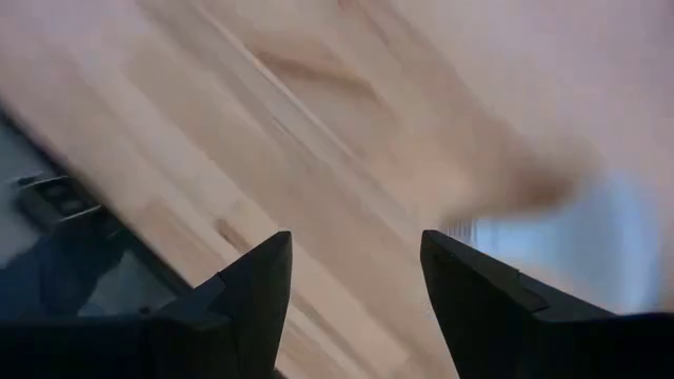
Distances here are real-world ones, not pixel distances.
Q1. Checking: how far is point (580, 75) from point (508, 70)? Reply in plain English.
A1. The distance separating point (580, 75) and point (508, 70) is roughly 4.8 centimetres.

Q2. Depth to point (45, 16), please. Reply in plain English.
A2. The camera is separated from point (45, 16) by 31.0 centimetres.

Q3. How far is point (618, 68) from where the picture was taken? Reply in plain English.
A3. Point (618, 68) appears at a camera distance of 23.1 centimetres.

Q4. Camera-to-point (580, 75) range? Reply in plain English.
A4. The distance between the camera and point (580, 75) comes out to 23.6 centimetres.

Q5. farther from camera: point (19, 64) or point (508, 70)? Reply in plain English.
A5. Comparing point (508, 70) and point (19, 64), the more distant object is point (19, 64).

